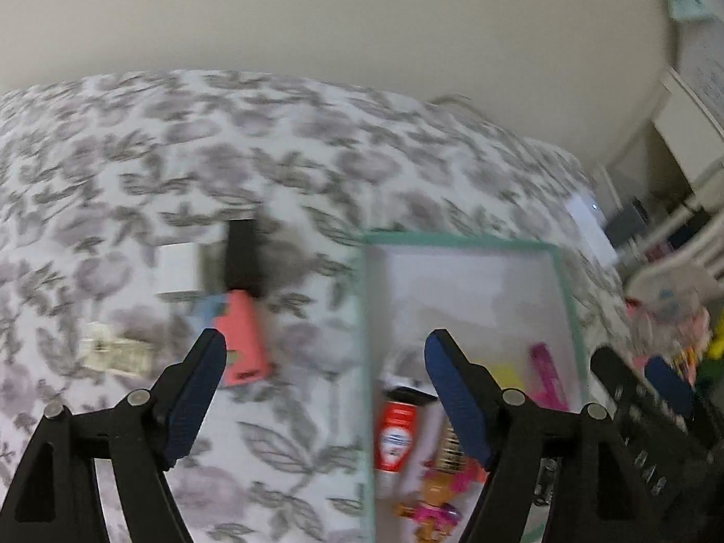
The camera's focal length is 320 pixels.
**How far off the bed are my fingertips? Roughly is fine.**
0.11 meters.

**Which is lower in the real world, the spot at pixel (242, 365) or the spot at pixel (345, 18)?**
The spot at pixel (242, 365).

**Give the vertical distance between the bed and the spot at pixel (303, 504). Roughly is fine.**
0.00 meters.

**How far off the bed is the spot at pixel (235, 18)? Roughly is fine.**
0.07 meters.

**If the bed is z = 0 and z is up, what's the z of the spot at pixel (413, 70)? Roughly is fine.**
0.03 meters.

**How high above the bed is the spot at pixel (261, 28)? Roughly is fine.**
0.06 meters.

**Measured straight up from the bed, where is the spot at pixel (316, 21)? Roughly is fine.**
0.08 meters.

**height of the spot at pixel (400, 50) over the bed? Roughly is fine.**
0.06 meters.

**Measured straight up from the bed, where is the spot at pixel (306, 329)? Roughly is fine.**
0.00 meters.

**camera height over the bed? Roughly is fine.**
0.24 meters.

